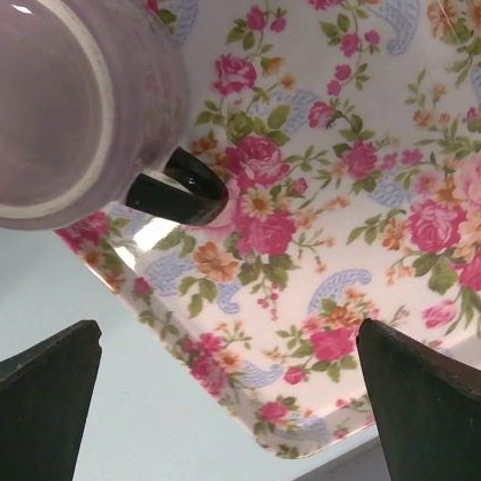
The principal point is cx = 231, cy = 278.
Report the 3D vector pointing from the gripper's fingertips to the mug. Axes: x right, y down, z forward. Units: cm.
(-5.6, -6.6, -1.6)
